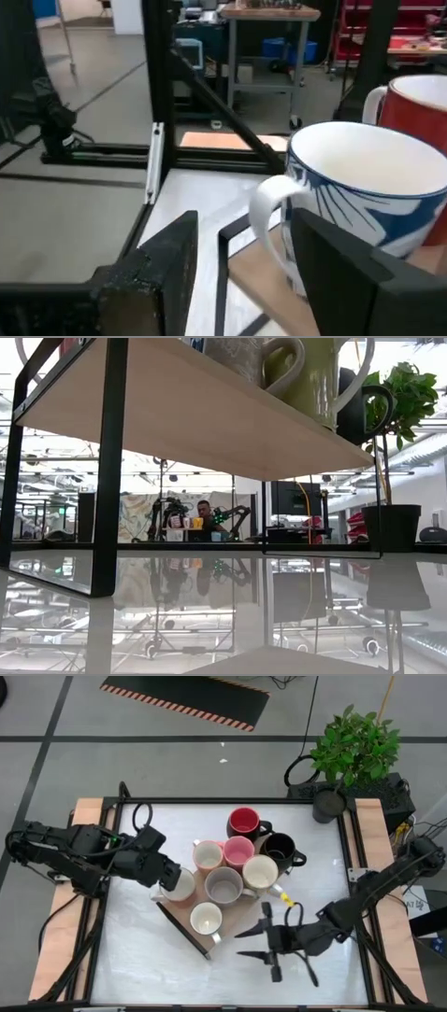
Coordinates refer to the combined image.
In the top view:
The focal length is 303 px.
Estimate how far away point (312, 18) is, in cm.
220.2
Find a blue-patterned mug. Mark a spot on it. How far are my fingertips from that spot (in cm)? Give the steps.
Where the fingertips would meet: pixel (241, 222), depth ≈ 10.9 cm
Blue-patterned mug: pixel (360, 205), depth ≈ 13.6 cm
Forward = object depth − fingertip depth = 13.6 − 10.9 = 2.7 cm
Right of the fingertips ≈ 5.7 cm
Down from the fingertips ≈ -0.3 cm
Total distance = √(forward² + right² + down²) = √(2.7² + 5.7² + (-0.3)²) = 6.3 cm
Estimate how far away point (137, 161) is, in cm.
61.6
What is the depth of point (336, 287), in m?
0.073
